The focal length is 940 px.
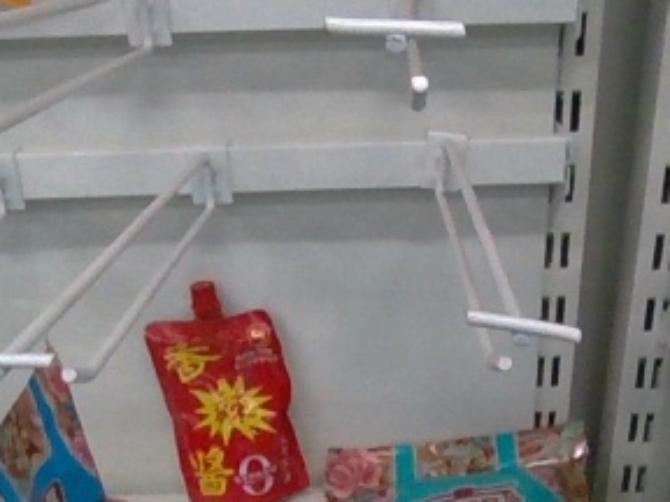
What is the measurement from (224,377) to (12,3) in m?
0.28

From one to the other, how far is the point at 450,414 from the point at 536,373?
74 mm

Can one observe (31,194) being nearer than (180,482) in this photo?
Yes

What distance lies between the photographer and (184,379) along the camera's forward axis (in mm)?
689

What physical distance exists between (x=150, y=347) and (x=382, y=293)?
0.566 ft

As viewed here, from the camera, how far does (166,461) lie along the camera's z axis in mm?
730

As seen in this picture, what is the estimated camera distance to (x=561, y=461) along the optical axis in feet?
2.28

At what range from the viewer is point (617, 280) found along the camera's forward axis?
70.1 centimetres

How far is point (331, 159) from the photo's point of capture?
2.024ft

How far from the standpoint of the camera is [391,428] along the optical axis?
72.0cm

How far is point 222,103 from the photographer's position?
0.62 metres

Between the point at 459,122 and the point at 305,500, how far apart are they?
0.31m

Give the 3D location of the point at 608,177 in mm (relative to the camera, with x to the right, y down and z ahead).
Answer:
(194, -51, 671)

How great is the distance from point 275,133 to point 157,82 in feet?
0.26

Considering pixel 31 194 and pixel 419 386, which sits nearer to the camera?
pixel 31 194

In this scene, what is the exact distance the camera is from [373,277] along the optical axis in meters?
0.68

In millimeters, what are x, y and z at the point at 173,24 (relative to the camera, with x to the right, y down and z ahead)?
(-93, -130, 582)

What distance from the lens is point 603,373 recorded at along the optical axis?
0.73 m

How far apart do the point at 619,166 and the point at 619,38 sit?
8.8cm

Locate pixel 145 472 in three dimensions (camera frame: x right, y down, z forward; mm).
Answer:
(-149, 176, 733)
